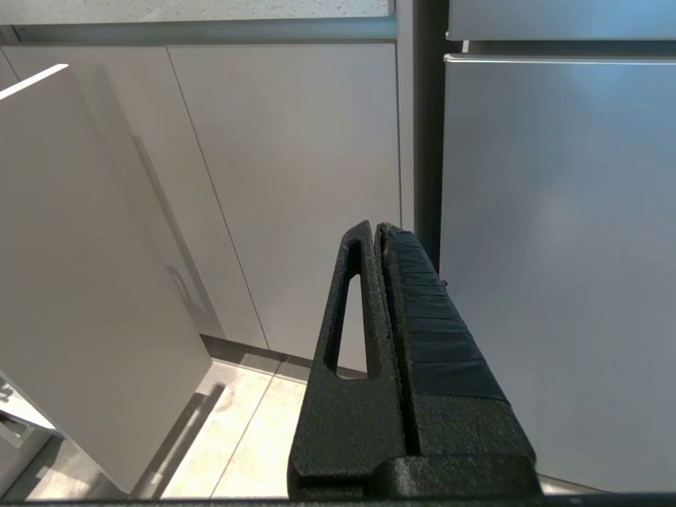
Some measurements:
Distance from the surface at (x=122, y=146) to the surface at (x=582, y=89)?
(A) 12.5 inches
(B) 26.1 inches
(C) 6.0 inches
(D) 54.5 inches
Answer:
B
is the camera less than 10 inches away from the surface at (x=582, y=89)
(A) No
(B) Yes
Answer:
A
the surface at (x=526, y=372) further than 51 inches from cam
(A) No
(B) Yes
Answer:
A
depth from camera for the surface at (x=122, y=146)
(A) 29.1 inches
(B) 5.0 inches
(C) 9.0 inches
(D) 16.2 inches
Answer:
A
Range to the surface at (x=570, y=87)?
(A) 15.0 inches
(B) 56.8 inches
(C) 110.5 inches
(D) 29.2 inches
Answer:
A
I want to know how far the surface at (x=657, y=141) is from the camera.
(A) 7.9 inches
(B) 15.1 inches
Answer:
B
